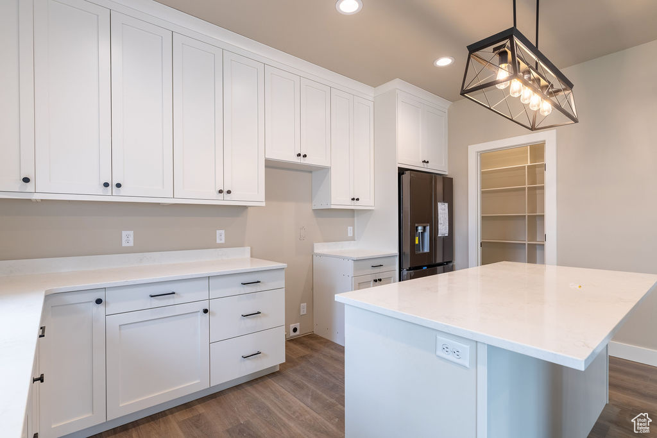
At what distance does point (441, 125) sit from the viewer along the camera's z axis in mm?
3914

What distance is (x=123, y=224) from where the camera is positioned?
7.54 feet

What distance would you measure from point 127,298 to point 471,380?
1.75 m

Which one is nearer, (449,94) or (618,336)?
(618,336)

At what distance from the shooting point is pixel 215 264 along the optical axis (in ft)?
7.95

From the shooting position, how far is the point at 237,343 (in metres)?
2.24

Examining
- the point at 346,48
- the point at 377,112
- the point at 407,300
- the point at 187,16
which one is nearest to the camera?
the point at 407,300

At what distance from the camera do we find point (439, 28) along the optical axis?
2.42 meters

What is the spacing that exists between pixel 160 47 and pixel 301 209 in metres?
1.77

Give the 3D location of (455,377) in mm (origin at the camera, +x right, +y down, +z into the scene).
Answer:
(404, 505, 1046)

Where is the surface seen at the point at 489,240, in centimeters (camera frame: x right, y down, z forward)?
(235, 31, 480)

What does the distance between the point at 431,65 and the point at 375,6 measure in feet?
3.49

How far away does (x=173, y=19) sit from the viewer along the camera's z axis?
2223mm

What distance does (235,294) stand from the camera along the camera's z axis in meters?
2.22

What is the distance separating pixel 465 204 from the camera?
3812mm

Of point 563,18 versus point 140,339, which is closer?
point 140,339

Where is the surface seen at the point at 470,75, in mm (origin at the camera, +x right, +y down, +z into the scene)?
(1383, -1392, 3191)

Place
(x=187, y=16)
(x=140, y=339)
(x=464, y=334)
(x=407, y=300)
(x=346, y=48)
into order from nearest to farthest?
(x=464, y=334) → (x=407, y=300) → (x=140, y=339) → (x=187, y=16) → (x=346, y=48)

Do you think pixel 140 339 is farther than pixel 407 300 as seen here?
Yes

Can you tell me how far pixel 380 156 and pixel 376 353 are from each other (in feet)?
8.42

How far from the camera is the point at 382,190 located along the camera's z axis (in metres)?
3.53

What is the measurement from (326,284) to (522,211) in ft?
10.2

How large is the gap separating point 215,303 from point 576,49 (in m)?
3.48
